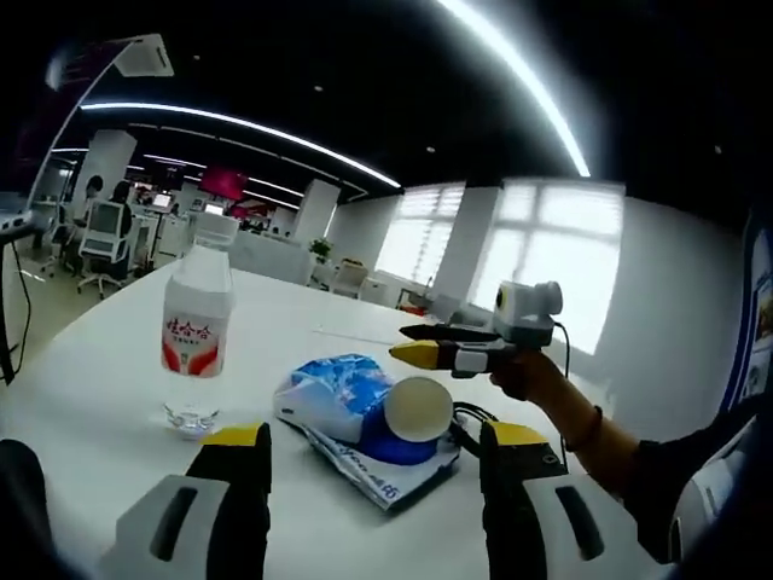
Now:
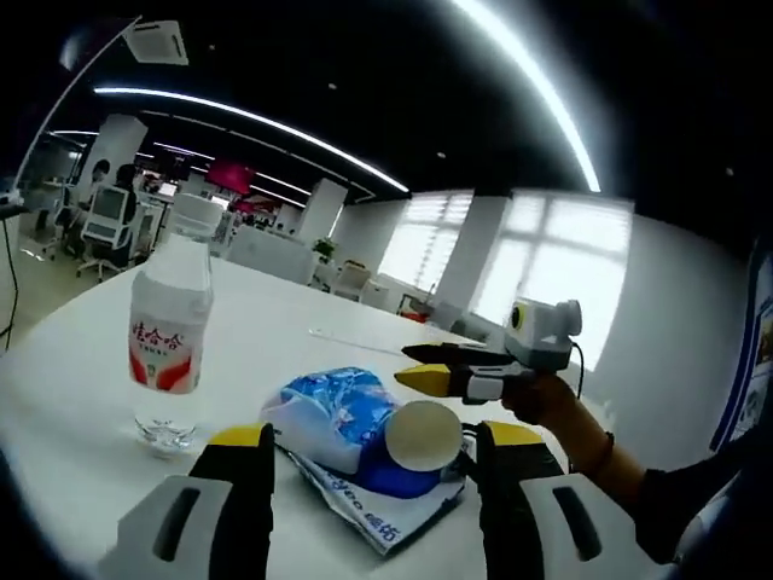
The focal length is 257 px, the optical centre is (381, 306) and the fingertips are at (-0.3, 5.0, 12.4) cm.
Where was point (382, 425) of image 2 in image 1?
[381, 401]
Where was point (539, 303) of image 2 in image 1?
[519, 285]
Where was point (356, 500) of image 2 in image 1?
[361, 464]
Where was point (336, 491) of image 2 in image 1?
[343, 456]
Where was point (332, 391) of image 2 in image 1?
[336, 374]
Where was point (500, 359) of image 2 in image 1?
[486, 336]
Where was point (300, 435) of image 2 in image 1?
[309, 412]
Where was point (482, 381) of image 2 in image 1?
[468, 354]
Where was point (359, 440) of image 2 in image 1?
[361, 411]
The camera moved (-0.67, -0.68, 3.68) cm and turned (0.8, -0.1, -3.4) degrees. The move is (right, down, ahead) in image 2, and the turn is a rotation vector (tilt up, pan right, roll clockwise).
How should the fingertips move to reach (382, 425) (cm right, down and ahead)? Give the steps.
In image 1: (381, 401)
Lens distortion: too large to triangulate
Depth ≈ 21.7 cm
Right of the camera ≈ 0.0 cm
Down from the camera ≈ 10.9 cm
Offset = (right, down, depth) − fingertips = (0.0, 10.9, 21.7) − (-0.3, 5.0, 12.4) = (0.3, 5.9, 9.3) cm
Would closing now pinch that exact spot? no
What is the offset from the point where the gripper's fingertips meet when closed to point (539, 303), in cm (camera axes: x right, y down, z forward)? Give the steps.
In image 1: (519, 285)
Lens distortion: too large to triangulate
Depth ≈ 22.1 cm
Right of the camera ≈ 15.7 cm
Down from the camera ≈ -0.3 cm
Offset = (right, down, depth) − fingertips = (15.7, -0.3, 22.1) − (-0.3, 5.0, 12.4) = (16.0, -5.3, 9.7) cm
Would closing now pinch that exact spot? no
